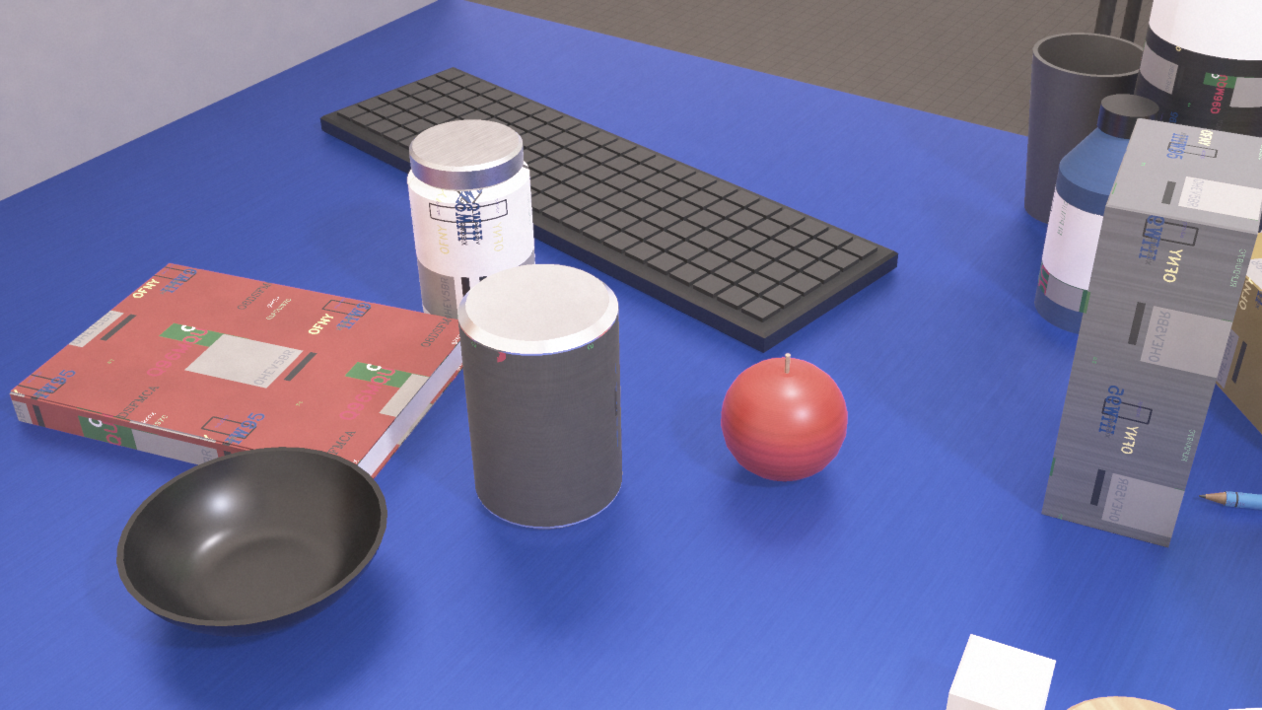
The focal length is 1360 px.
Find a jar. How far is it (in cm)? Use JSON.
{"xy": [467, 208], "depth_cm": 74.1}
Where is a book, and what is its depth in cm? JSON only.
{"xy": [245, 372], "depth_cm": 73.7}
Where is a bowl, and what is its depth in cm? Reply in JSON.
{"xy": [252, 540], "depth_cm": 64.8}
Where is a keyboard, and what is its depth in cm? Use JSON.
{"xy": [641, 211], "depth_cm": 88.4}
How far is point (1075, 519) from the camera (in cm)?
65.4
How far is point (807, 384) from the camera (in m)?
0.657
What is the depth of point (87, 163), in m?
0.992
